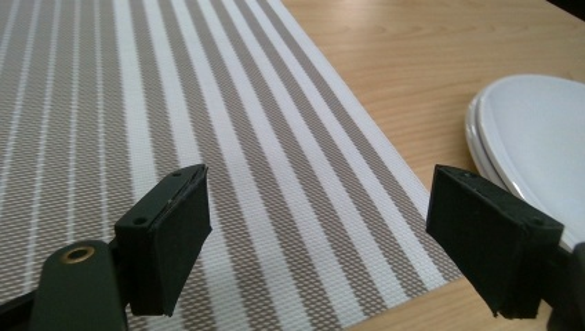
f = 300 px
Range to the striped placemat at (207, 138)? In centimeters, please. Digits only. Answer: 16.7
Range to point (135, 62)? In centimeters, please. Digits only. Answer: 19.8
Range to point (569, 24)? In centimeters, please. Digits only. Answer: 42.6
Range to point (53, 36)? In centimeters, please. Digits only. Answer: 20.0
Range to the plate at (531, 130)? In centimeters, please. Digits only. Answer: 20.7
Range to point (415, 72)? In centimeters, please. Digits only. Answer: 25.9
